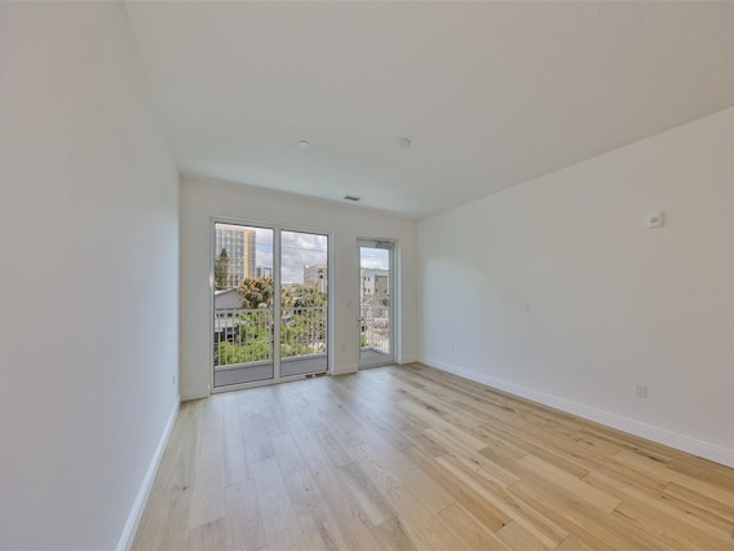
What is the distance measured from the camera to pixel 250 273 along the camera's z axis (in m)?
4.05

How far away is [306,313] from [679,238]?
4294 millimetres

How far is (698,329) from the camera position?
2165mm

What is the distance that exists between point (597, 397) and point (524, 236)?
189cm

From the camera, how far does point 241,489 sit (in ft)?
6.35

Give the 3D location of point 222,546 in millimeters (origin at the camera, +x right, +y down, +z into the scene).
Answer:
(-734, 1393, 1508)

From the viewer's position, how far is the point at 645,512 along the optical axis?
64.2 inches

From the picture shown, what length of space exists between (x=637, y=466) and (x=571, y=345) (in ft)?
3.76

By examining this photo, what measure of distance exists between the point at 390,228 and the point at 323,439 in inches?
138

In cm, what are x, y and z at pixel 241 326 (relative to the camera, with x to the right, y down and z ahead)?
(-172, 70, 403)

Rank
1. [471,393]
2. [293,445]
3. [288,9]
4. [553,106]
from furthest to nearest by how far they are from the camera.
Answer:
[471,393], [293,445], [553,106], [288,9]

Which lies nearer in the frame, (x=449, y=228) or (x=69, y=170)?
(x=69, y=170)

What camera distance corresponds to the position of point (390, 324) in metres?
5.23

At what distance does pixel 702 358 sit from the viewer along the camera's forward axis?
2.14 m

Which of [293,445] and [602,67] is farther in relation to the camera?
[293,445]

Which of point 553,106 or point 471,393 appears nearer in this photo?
point 553,106

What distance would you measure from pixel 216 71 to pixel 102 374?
1801 mm

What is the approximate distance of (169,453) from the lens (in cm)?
237

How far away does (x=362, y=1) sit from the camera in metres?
1.38

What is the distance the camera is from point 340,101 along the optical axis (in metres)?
2.07

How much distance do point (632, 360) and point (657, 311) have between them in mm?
492

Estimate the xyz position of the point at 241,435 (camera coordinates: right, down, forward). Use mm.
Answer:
(-1129, 1446, 2649)

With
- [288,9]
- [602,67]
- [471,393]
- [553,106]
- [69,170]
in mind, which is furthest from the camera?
[471,393]
